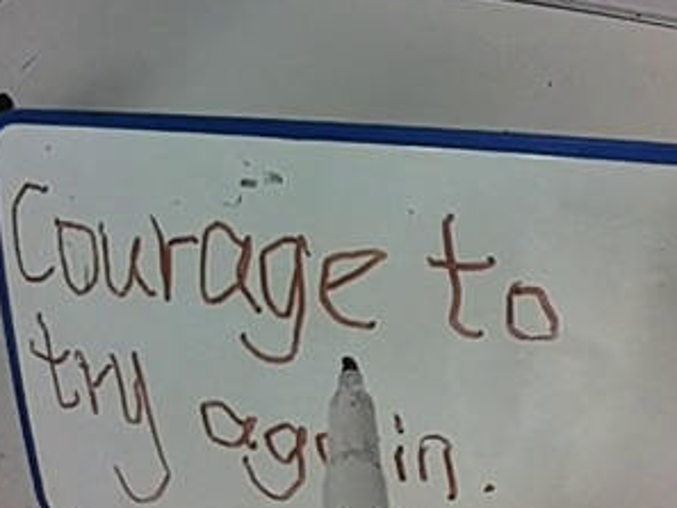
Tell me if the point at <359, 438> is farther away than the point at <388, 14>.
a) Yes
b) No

b) No

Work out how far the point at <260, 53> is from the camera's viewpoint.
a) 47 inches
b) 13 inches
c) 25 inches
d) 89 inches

c) 25 inches

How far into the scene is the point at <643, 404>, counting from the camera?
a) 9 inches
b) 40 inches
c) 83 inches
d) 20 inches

a) 9 inches

